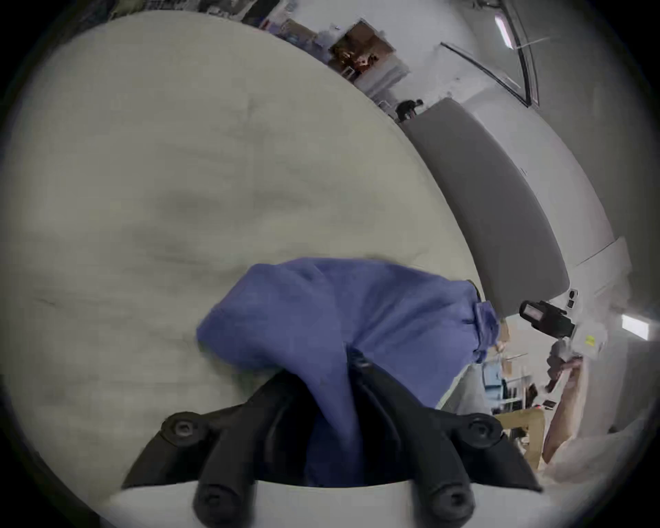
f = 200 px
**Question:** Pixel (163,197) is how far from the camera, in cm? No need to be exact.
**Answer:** 10 cm

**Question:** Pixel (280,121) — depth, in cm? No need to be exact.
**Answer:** 22 cm

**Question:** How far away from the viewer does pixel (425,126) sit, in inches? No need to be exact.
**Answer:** 42 in

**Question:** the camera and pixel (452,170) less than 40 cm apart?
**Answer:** nope

